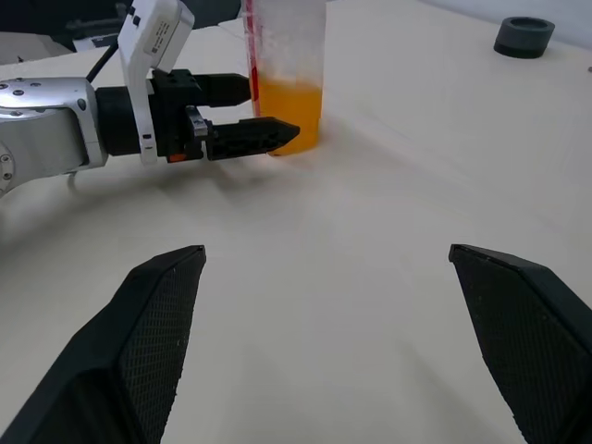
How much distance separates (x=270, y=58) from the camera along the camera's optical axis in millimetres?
269

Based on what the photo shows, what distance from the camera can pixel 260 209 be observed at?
0.28 m

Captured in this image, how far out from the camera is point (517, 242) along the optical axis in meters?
0.24

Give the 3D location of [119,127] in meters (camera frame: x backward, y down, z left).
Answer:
(-0.246, -0.064, 0.116)

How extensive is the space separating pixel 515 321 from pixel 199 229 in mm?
218

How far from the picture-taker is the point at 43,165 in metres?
0.23

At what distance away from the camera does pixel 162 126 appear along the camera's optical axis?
0.25 meters

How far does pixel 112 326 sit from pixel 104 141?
0.742ft

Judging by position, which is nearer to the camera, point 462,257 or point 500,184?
point 462,257

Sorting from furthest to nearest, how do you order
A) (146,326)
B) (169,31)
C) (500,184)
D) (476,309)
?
(500,184), (169,31), (476,309), (146,326)

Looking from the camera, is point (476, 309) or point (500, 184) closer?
point (476, 309)

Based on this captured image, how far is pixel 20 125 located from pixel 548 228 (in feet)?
1.14

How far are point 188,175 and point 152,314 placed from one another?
0.834 feet

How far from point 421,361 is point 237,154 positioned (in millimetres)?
188

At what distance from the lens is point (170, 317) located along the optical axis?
7.6 centimetres

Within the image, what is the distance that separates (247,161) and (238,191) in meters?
0.04

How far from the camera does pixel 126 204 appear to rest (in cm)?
28.2

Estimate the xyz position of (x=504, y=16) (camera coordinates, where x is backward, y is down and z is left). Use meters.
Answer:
(-0.562, -0.321, -0.333)

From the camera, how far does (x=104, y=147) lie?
0.26 meters

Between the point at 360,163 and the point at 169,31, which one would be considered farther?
the point at 360,163

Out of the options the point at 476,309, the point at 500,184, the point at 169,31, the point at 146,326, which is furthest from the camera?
the point at 500,184

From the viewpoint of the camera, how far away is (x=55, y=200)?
28.8 centimetres

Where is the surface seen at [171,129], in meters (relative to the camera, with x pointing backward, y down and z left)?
(-0.257, -0.065, 0.085)
